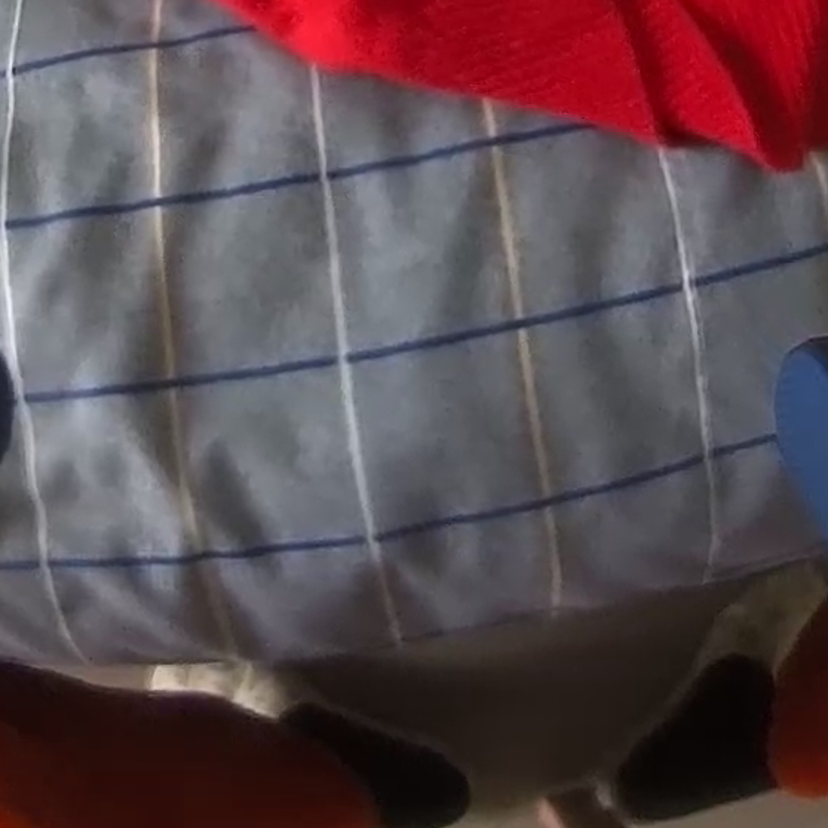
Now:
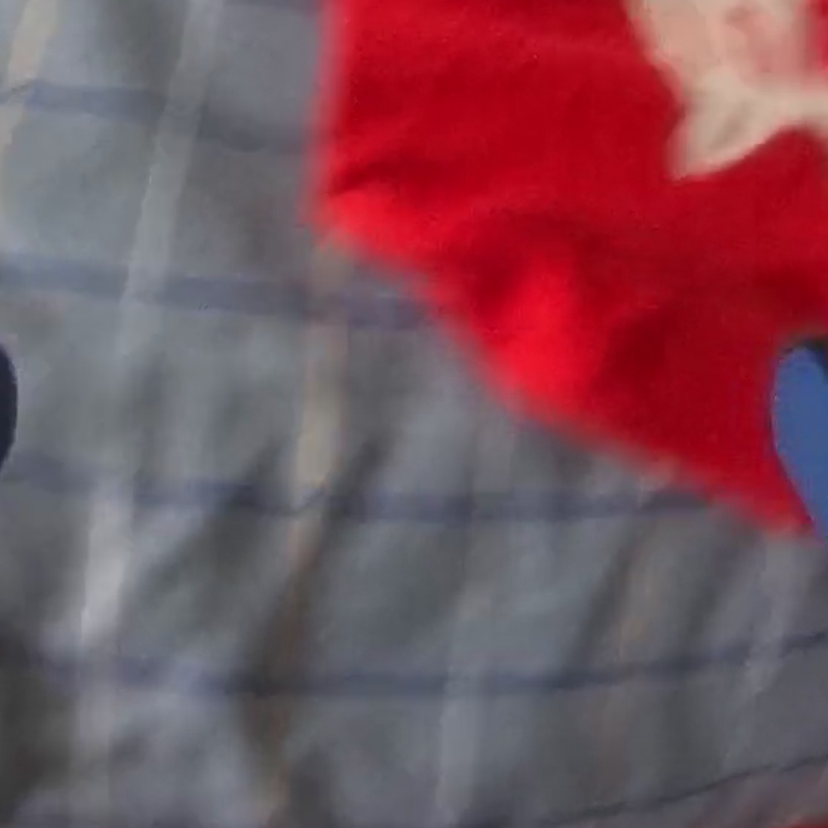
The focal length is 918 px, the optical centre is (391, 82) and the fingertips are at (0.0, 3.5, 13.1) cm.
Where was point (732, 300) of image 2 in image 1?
out of view
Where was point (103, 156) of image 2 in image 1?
out of view
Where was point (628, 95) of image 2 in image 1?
out of view
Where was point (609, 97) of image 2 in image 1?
out of view
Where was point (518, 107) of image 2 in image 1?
out of view
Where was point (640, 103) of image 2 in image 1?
out of view
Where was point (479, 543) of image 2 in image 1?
[327, 208]
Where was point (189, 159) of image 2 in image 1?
out of view
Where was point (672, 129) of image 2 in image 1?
out of view
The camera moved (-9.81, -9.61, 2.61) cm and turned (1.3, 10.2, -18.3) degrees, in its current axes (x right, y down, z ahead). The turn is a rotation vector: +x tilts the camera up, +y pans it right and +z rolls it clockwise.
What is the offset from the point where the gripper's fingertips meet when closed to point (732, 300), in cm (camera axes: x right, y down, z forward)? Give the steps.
Same point in image 1: out of view, so can't triangulate
Estimated depth ≈ 24.0 cm
Right of the camera ≈ 9.6 cm
Down from the camera ≈ 6.1 cm
Offset = (right, down, depth) − fingertips = (9.6, 6.1, 24.0) − (0.0, 3.5, 13.1) = (9.6, 2.6, 10.9) cm
Would the fingertips close on that exact spot? no
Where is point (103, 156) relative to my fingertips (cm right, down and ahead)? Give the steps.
Same point in image 1: out of view, so can't triangulate
Estimated depth ≈ 24.3 cm
Right of the camera ≈ -7.9 cm
Down from the camera ≈ 2.0 cm
Offset = (right, down, depth) − fingertips = (-7.9, 2.0, 24.3) − (0.0, 3.5, 13.1) = (-7.9, -1.5, 11.2) cm
Would the fingertips close on that exact spot? no
